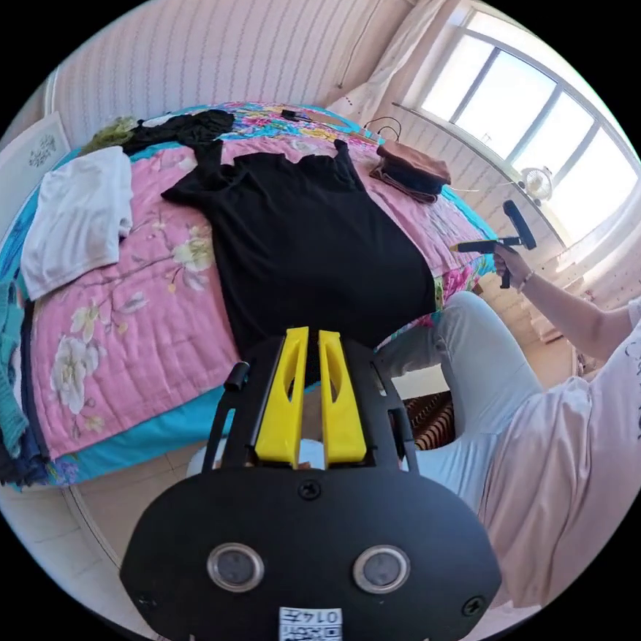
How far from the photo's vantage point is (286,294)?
33.7cm

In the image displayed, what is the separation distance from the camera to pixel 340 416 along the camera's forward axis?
71 millimetres

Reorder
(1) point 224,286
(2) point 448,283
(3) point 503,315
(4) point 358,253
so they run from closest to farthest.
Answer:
(1) point 224,286 → (4) point 358,253 → (2) point 448,283 → (3) point 503,315

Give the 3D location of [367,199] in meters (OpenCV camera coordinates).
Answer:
(0.137, -0.355, 0.536)

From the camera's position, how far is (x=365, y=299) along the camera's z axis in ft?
1.291

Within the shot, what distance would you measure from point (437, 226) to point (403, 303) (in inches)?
16.58

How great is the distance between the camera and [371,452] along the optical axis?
0.059 meters

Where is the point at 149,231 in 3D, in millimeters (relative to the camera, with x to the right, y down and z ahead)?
(-344, -184, 307)

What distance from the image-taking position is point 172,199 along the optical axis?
1.197ft

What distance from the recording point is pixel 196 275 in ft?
1.001

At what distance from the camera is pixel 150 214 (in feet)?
1.083

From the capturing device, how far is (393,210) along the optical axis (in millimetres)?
574

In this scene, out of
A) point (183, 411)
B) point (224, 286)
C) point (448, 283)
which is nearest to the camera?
point (183, 411)

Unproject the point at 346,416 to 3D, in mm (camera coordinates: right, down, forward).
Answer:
(10, 36, 71)

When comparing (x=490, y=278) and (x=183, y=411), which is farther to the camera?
(x=490, y=278)

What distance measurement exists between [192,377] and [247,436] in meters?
0.248

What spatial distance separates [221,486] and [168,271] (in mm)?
366

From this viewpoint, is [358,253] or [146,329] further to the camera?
[358,253]

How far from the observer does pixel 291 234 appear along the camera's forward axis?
399mm

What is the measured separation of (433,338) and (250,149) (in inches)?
33.72

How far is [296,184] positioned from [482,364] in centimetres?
65.2

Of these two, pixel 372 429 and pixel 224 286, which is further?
pixel 224 286

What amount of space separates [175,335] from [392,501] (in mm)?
320
